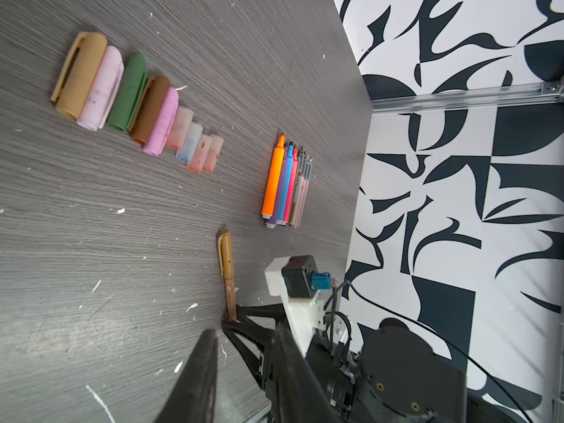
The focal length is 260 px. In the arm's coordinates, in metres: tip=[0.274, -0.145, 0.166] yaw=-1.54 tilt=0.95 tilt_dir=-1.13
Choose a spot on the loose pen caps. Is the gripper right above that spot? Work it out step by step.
Loose pen caps: at (137, 100)
Where the gripper would land: (71, 254)
Offset right in the image ≈ 0.051 m
Offset up in the image ≈ 0.108 m
Image right, in the arm's axes = (cos(yaw), sin(yaw)) = (cos(-1.54), sin(-1.54)) = (0.031, -1.000)
Image up, in the arm's axes = (-sin(yaw), cos(yaw)) = (1.000, 0.031)
Move = offset right · image right + offset up · image up = 0.051 · (0.031, -1.000) + 0.108 · (1.000, 0.031) = (0.110, -0.048) m
Target = tip + move = (0.274, -0.145) + (0.110, -0.048) = (0.384, -0.193) m
Distance to move = √(0.110² + (-0.048)²) = 0.120 m
Lined up (within 0.02 m)? 0.120 ≥ 0.02, so no
